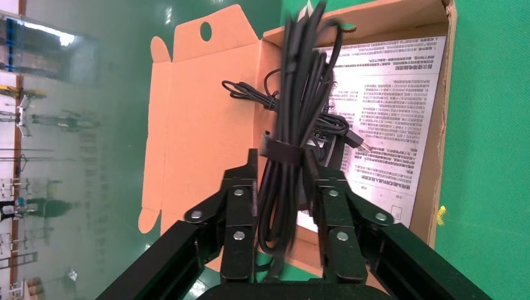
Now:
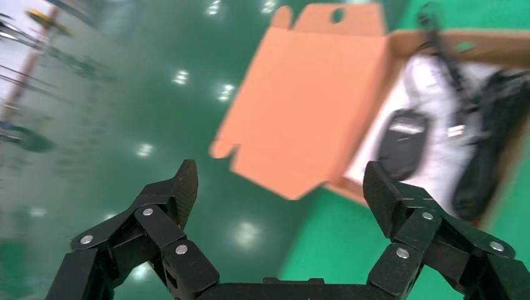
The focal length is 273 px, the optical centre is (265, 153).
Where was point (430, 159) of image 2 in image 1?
[356, 183]
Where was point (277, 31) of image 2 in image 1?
[160, 66]
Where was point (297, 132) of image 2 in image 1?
[205, 187]
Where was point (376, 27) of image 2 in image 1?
[249, 31]
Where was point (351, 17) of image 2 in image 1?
[219, 28]
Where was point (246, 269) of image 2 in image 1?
out of view
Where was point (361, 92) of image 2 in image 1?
[252, 123]
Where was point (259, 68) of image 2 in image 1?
[156, 115]
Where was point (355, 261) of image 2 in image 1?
out of view
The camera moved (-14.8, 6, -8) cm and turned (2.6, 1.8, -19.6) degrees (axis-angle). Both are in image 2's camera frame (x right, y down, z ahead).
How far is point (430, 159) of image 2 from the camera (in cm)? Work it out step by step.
Match in image 1: (356, 183)
Lens distortion: small
With the camera's turn undone = (356, 183) rotated by (-2.6, -1.8, 19.6) degrees = (330, 222)
Shift in x = 330 − 430 = -100 px
Pixels from centre = 330 − 265 = 65 px
Depth = (focal length × move right − pixels from centre × move ahead) / shift = (273 × (-14.8) − 65 × (-8)) / (-100) = (-4040.4 − (-520)) / (-100) = -3520.4 / (-100) = 35.2 cm
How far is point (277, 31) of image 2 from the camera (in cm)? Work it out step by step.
Match in image 1: (160, 66)
Lens distortion: small
With the camera's turn undone = (160, 66) rotated by (-2.6, -1.8, 19.6) degrees = (185, 47)
Shift in x = 185 − 277 = -92 px
Pixels from centre = 185 − 265 = -80 px
Depth = (focal length × move right − pixels from centre × move ahead) / shift = (273 × (-14.8) − (-80) × (-8)) / (-92) = (-4040.4 − 640) / (-92) = -4680.4 / (-92) = 50.9 cm
